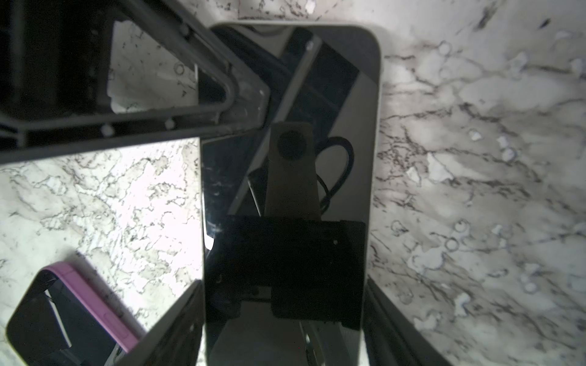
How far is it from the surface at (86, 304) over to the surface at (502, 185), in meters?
0.216
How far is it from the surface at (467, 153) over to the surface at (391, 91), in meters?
0.040
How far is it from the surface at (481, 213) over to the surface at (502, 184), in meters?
0.013
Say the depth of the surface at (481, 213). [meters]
0.086
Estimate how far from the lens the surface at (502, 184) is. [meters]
0.083
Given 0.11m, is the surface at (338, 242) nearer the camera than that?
yes
